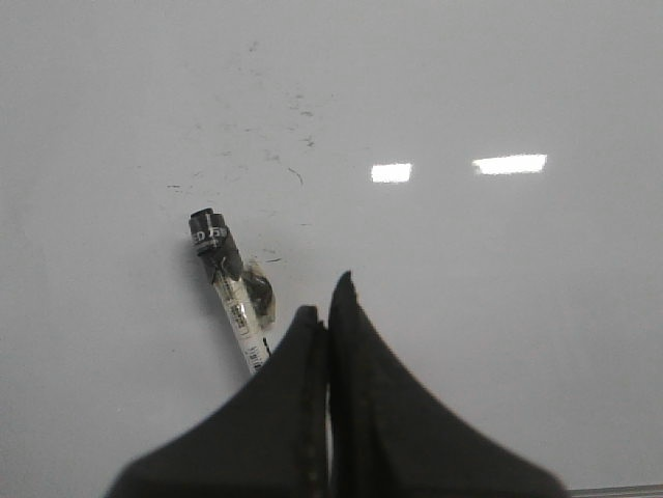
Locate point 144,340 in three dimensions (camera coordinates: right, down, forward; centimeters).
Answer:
(-11.3, 6.9, 30.8)

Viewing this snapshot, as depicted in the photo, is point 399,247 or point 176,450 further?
point 399,247

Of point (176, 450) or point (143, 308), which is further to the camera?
point (143, 308)

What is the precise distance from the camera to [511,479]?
2.27 inches

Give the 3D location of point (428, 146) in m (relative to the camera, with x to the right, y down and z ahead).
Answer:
(0.058, -0.048, 0.308)

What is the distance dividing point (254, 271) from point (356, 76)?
132 millimetres

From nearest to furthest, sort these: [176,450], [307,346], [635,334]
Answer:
[176,450]
[307,346]
[635,334]

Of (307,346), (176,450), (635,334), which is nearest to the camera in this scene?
(176,450)

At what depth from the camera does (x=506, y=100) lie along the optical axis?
1.009ft

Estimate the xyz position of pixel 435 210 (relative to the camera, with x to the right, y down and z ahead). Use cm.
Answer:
(6.3, -1.0, 30.8)

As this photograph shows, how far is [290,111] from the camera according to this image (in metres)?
0.309

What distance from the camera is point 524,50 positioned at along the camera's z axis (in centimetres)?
30.7

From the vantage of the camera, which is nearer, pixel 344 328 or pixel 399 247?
pixel 344 328

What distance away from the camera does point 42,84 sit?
0.309 meters

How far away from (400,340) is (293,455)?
0.252 meters

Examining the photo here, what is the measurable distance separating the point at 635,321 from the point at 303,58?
253 millimetres

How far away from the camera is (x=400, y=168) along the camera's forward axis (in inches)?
12.13

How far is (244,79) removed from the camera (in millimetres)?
309

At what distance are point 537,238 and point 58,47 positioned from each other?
12.22 inches

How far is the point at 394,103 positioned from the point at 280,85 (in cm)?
7.0

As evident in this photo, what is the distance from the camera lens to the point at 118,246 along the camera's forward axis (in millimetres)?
309

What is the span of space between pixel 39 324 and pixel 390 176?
22.8cm

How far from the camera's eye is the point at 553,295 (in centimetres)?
30.6
